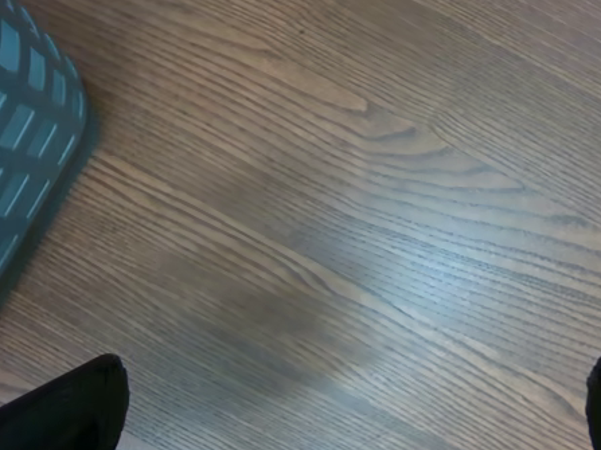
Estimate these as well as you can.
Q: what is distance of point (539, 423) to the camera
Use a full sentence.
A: Point (539, 423) appears at a camera distance of 28.8cm.
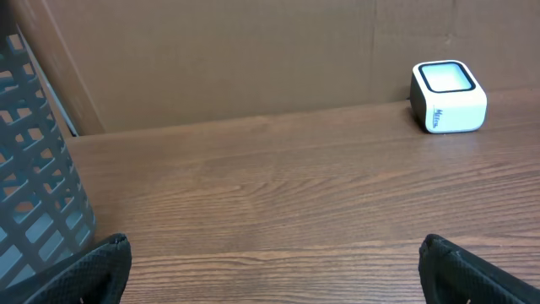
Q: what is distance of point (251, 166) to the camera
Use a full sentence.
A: Point (251, 166) appears at a camera distance of 44.6cm.
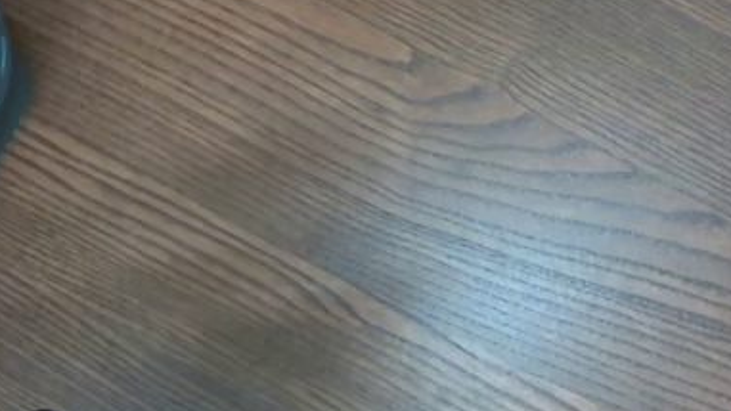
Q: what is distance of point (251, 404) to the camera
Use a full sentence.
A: Point (251, 404) appears at a camera distance of 29.6cm.
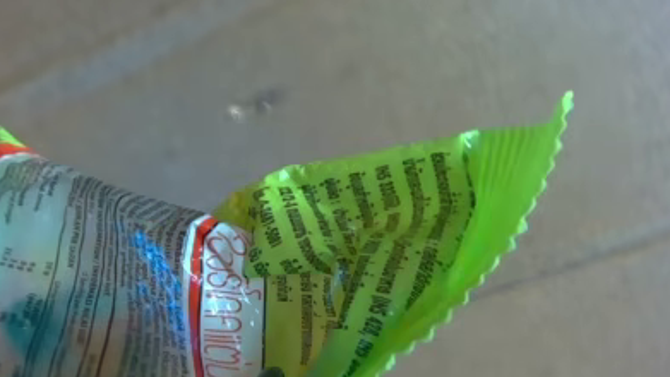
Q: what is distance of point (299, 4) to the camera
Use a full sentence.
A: Point (299, 4) appears at a camera distance of 20.1cm.
